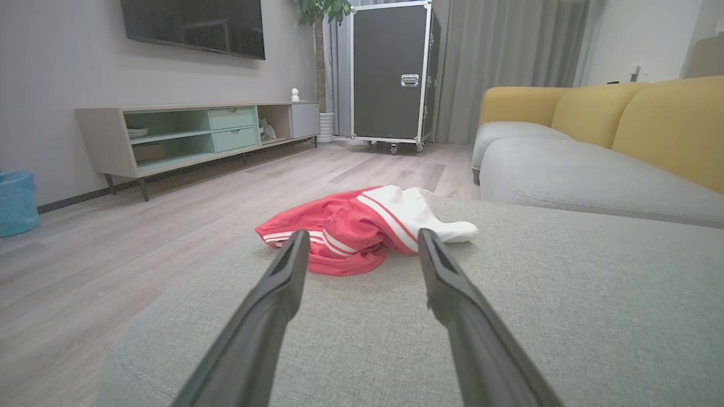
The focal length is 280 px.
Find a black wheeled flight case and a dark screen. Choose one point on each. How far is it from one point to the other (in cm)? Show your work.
Black wheeled flight case: at (391, 74), depth ≈ 254.2 cm
Dark screen: at (192, 22), depth ≈ 184.9 cm
Difference across the image ≈ 144.1 cm
Depth difference = 254.2 - 184.9 = 69.3 cm
Total distance = √(difference across the image² + depth difference²) = √(144.1² + 69.3²) = 159.9 cm
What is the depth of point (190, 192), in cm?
170.4
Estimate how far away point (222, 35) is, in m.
2.082
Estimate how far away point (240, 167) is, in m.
2.284
